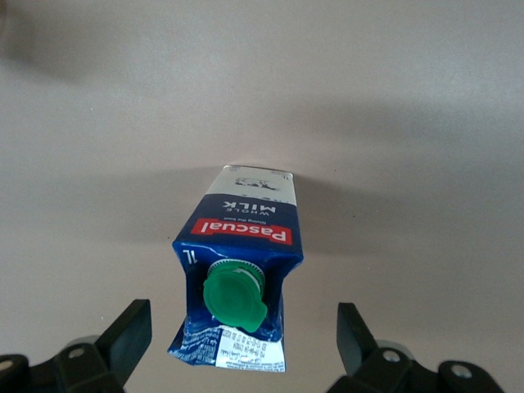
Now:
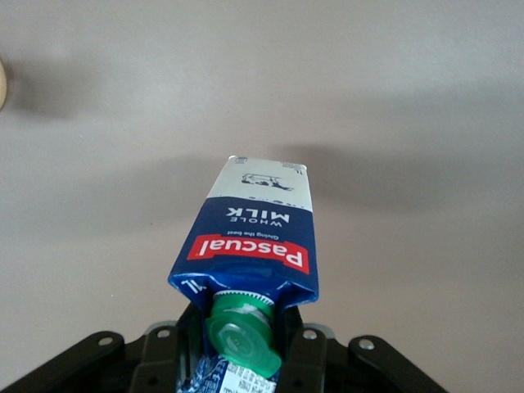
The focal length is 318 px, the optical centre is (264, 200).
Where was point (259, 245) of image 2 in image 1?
moved
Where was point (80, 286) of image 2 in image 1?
[63, 301]
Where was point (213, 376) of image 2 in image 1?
moved
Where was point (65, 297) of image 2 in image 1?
[42, 312]
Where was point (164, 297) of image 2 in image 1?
[171, 327]
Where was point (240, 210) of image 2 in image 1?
moved
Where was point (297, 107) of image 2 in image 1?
[390, 111]
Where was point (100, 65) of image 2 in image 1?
[132, 12]
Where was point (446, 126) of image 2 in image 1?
out of view
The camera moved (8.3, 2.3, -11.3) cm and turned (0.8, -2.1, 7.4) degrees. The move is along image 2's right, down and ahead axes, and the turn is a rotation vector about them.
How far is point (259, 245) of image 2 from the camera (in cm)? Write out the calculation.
Same point in image 1: it moved, so can't triangulate
Depth by eye ≈ 14.8 cm
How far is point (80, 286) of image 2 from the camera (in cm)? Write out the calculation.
Same point in image 1: (63, 301)
Lens distortion: small
With the camera's turn undone = (63, 301) rotated by (-0.8, 2.1, -7.4) degrees = (93, 328)
Shift in y = 328 - 286 = 42 px
Pixels from centre = 328 - 200 = 128 px
Depth = (focal length * move down - pixels from centre * move ahead) / shift = (318 * 2.3 - 128 * (-11.3)) / 42 = (731.4 - (-1446.4)) / 42 = 2177.8 / 42 = 51.9 cm
